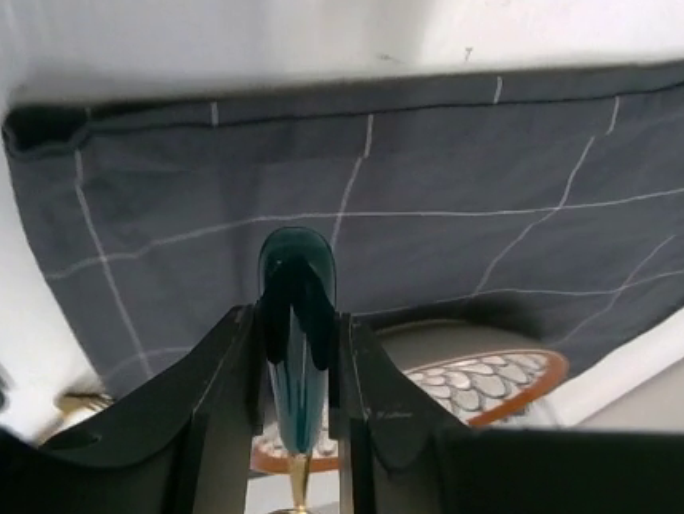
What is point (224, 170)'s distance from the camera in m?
0.192

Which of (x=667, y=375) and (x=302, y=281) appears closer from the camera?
(x=302, y=281)

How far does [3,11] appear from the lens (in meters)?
0.135

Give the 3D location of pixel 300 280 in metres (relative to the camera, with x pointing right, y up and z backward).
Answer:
(-0.009, -0.005, -0.136)

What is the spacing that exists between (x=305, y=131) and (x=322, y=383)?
0.251 feet

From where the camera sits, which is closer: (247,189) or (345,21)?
(345,21)

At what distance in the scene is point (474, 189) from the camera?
24.2 cm

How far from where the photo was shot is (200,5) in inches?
5.81

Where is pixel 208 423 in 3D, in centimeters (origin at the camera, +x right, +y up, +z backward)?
(-2.0, -2.4, -9.1)

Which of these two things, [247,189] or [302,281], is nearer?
[302,281]

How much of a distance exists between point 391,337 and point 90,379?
0.512 feet

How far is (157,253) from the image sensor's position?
0.737ft

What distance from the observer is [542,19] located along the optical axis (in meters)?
0.182

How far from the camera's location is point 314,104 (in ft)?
0.594

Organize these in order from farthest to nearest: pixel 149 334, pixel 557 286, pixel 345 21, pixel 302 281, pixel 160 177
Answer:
pixel 557 286, pixel 149 334, pixel 160 177, pixel 345 21, pixel 302 281

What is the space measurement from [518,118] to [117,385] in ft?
0.767

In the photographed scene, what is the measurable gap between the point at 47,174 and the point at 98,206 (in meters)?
0.024

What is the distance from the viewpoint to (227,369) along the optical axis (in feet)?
0.349

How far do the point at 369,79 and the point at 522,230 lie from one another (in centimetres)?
12.8

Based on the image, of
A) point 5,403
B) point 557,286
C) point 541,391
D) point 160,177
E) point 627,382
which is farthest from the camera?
point 627,382

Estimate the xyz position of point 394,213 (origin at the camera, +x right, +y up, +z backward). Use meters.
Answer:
(0.020, 0.017, -0.244)

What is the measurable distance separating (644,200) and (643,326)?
0.628 ft

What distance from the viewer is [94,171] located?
0.568ft
